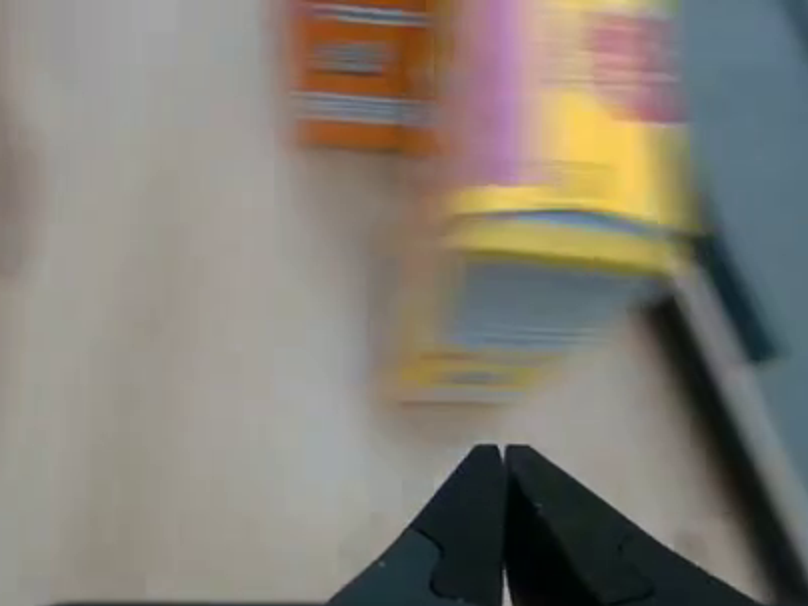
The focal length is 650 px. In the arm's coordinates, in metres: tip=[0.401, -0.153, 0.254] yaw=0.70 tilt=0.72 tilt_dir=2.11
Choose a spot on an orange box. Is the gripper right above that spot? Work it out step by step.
Orange box: at (351, 33)
Where the gripper would land: (428, 535)
Offset right in the picture ≈ -0.032 m
Offset up in the picture ≈ 0.131 m
Picture right, in the arm's axes = (cos(yaw), sin(yaw)) = (cos(0.70), sin(0.70)) = (0.765, 0.644)
Picture up, in the arm's axes = (-sin(yaw), cos(yaw)) = (-0.644, 0.765)
Move = offset right × picture right + offset up × picture up = -0.032 × (0.765, 0.644) + 0.131 × (-0.644, 0.765) = (-0.109, 0.080) m
Goal = tip + move = (0.401, -0.153) + (-0.109, 0.080) = (0.292, -0.073) m
Length of the move = √((-0.109)² + 0.080²) = 0.135 m
Lined up (within 0.02 m)? 0.135 ≥ 0.02, so no
